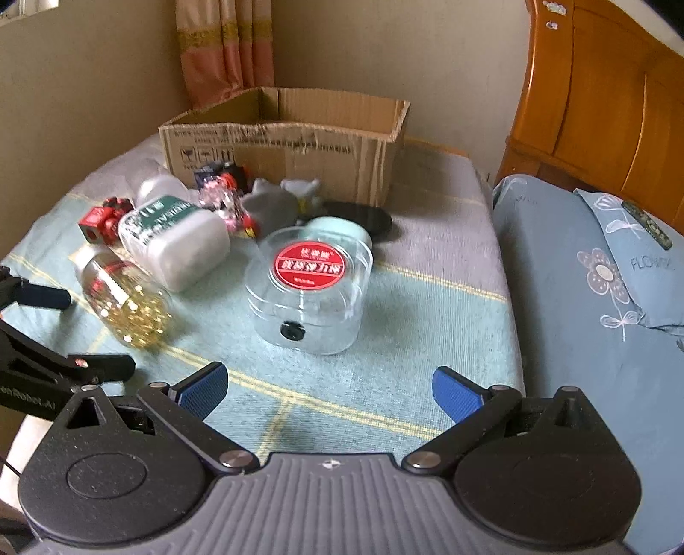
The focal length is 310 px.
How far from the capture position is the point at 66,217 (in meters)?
0.292

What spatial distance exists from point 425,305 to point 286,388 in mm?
116

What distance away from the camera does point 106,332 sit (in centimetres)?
19.0

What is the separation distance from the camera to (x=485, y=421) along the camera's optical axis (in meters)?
0.069

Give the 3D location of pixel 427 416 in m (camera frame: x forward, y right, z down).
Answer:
(0.168, 0.056, 0.071)

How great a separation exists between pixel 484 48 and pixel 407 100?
304 millimetres

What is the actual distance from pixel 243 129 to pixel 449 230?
8.72 inches

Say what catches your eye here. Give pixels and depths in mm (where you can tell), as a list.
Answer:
- clear round tub (310,290)
- open cardboard box (291,145): 269 mm

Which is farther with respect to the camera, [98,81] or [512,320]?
[98,81]

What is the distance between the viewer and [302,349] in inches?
7.55

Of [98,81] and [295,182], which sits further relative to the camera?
[98,81]

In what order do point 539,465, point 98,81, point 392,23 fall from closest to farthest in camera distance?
point 539,465, point 98,81, point 392,23

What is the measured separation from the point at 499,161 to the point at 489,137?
3.39 inches

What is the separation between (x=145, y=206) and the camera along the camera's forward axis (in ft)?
0.761

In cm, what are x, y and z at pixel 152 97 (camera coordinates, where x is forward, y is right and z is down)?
(60.0, -44.9, -49.4)

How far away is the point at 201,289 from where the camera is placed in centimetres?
22.5

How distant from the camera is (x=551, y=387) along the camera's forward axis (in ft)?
0.986

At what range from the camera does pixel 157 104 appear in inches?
24.61
